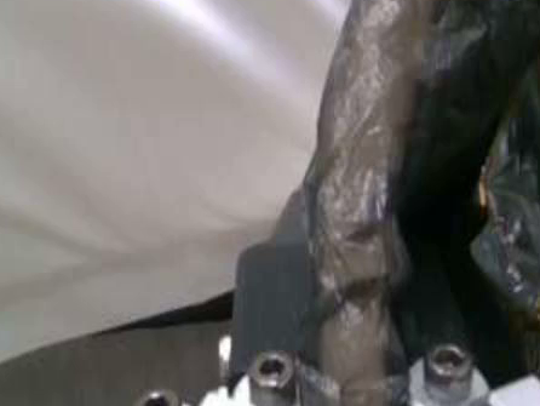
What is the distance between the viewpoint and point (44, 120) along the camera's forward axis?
0.24m

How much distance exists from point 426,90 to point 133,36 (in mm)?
135

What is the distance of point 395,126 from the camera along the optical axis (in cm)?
11.2

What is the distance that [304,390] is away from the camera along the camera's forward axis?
0.10 m

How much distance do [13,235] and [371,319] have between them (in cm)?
21.3

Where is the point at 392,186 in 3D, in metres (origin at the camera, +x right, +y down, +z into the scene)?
(0.023, -0.002, 0.111)

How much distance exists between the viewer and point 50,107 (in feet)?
0.77

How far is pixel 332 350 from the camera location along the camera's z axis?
0.10 metres

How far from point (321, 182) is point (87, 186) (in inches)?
6.63

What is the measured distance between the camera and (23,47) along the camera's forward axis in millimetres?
220

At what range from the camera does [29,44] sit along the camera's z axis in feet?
0.72

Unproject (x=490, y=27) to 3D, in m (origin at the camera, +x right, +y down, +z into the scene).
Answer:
(0.047, -0.028, 0.124)

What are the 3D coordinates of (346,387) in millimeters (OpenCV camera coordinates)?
(13, 24, 101)

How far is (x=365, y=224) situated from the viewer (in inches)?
4.26

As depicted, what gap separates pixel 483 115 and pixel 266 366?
0.07 metres

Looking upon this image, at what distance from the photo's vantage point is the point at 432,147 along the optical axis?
0.417 ft
